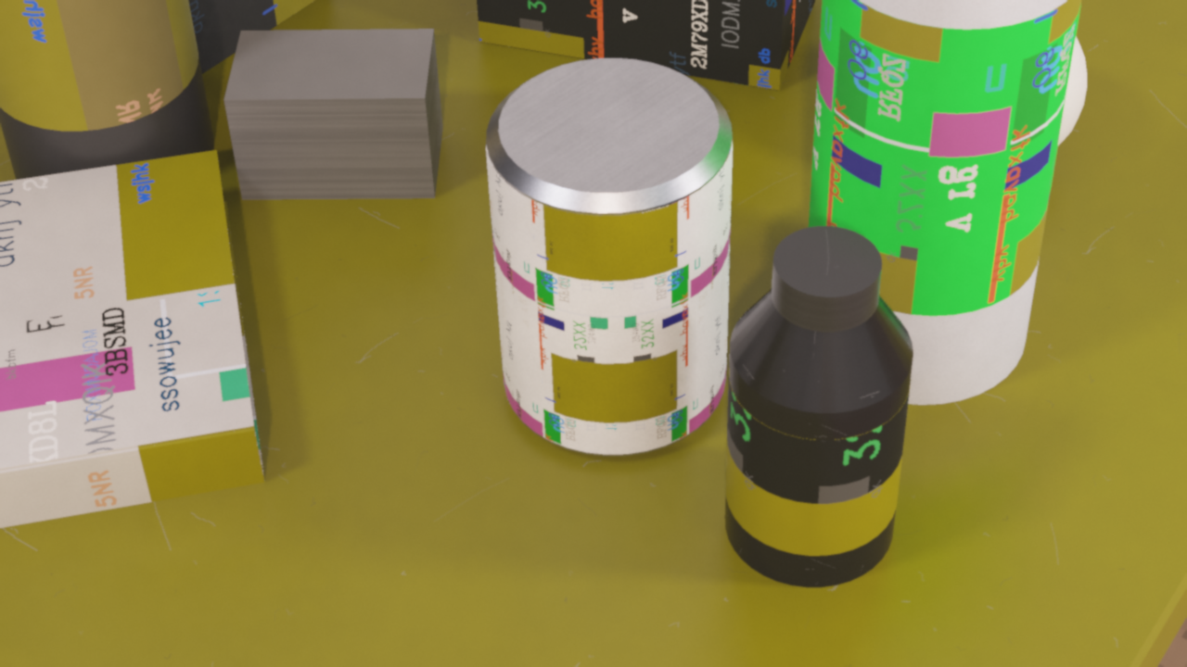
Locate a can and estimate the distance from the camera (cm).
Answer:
(611, 253), 60.6 cm

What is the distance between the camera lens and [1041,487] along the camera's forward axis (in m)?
0.657

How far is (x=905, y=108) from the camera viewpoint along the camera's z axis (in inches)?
23.83

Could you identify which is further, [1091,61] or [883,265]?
[1091,61]

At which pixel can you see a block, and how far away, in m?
[336, 114], 0.743 m

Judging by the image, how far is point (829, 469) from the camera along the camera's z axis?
0.593 meters

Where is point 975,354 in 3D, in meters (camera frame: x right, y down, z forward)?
(0.124, 0.007, 0.673)

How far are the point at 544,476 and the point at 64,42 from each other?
226mm

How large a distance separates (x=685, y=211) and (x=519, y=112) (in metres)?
0.061

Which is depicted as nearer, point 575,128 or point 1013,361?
point 575,128

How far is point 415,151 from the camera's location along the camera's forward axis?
2.473 feet

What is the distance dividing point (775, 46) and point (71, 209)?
0.888ft

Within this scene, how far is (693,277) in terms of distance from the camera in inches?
24.62

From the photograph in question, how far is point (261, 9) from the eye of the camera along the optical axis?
0.839 meters

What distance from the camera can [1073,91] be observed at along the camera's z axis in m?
0.735

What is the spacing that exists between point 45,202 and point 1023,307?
0.341 m

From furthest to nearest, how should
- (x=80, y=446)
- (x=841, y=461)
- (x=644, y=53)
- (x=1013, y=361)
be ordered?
1. (x=644, y=53)
2. (x=1013, y=361)
3. (x=80, y=446)
4. (x=841, y=461)

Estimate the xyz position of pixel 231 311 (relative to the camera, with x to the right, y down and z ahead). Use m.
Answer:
(-0.120, -0.007, 0.689)

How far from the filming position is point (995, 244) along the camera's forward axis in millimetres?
641
